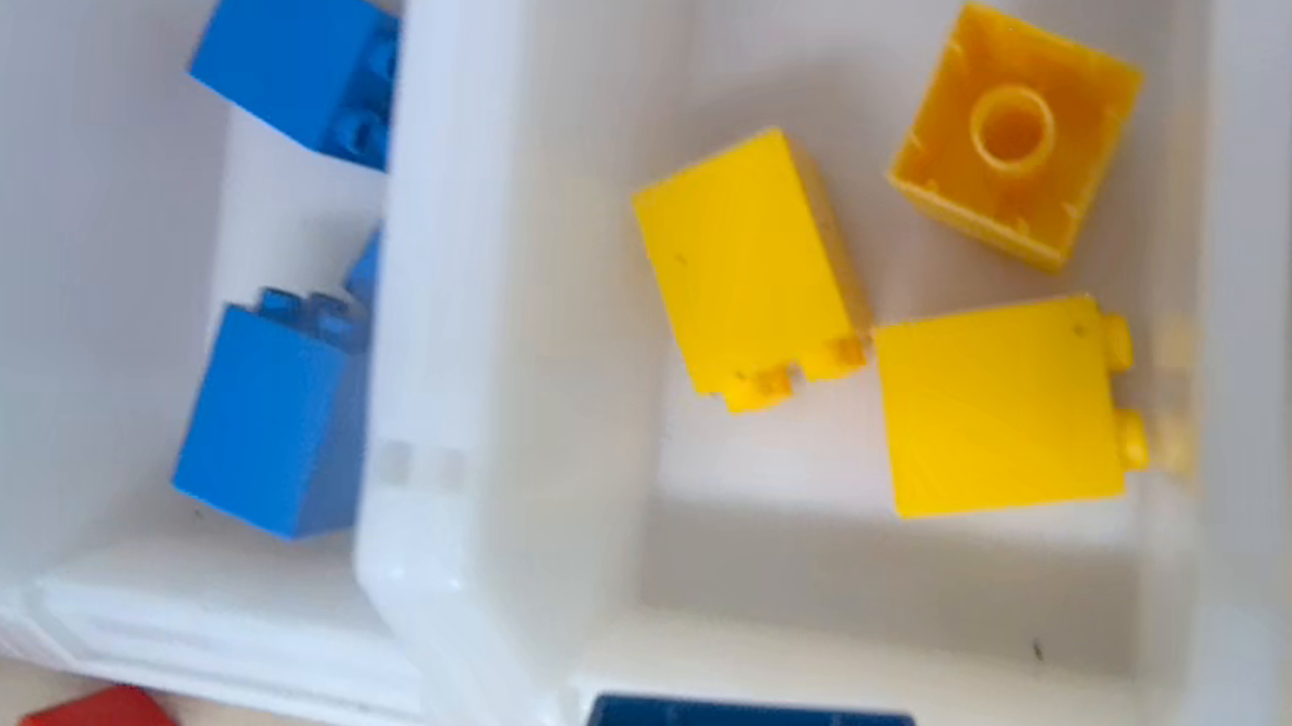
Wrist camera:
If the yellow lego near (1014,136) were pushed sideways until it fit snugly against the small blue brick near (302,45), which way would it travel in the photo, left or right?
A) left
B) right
A
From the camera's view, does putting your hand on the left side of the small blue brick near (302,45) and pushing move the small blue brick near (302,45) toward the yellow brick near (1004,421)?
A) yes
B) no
A
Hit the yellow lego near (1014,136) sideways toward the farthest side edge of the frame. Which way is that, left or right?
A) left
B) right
A
